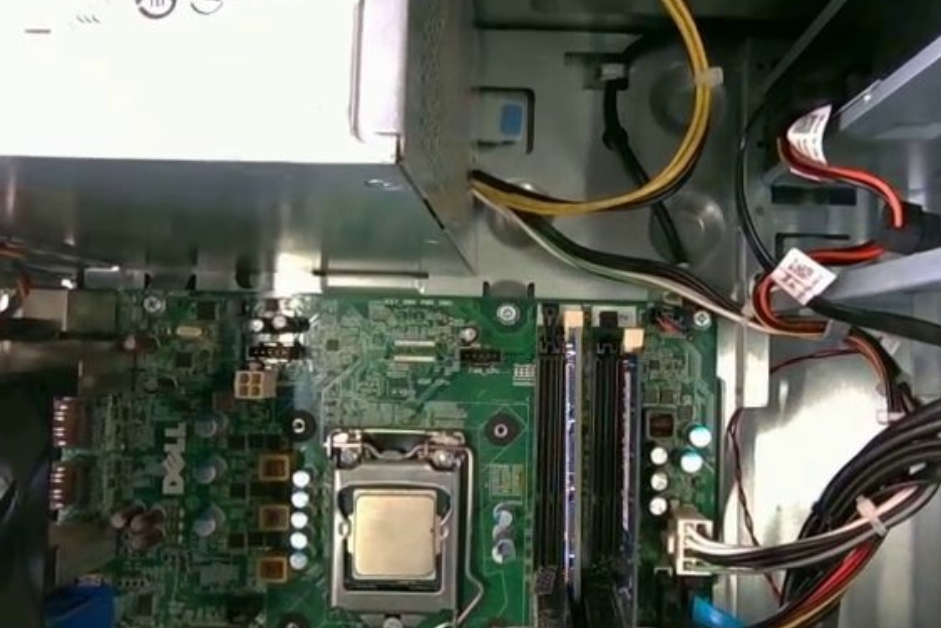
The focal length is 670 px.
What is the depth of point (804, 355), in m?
0.262
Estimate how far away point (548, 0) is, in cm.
24.3
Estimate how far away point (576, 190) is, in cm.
26.2
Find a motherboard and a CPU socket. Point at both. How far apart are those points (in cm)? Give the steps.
Motherboard: pixel (325, 481), depth ≈ 24.5 cm
CPU socket: pixel (399, 478), depth ≈ 24.1 cm
Offset across the image ≈ 2.8 cm
Depth offset = 24.5 - 24.1 = 0.4 cm
Total distance = √(offset across the image² + depth offset²) = √(2.8² + 0.4²) = 2.8 cm
